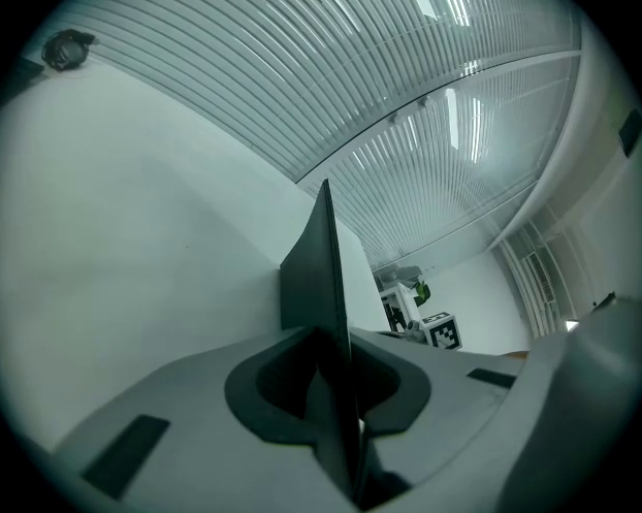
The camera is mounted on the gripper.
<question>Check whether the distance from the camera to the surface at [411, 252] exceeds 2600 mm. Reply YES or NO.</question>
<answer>NO</answer>
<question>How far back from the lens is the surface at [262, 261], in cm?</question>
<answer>About 23.8 cm.</answer>
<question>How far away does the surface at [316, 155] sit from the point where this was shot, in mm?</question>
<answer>It's about 397 mm away.</answer>
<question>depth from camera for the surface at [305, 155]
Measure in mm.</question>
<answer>It's 388 mm away.</answer>
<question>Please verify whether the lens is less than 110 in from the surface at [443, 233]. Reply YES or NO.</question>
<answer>YES</answer>
